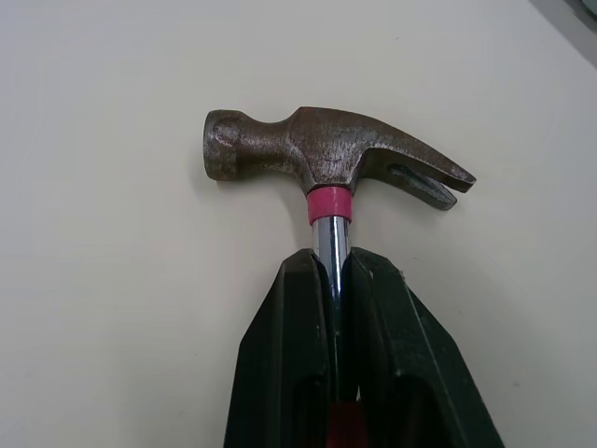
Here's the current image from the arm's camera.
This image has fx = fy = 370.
Pixel column 362, row 154 lies at roughly 10 cm from the camera.
The distance from the camera to pixel column 401, row 234 is 11 cm.
By my estimate, the hammer at column 326, row 154 is 10 cm from the camera.
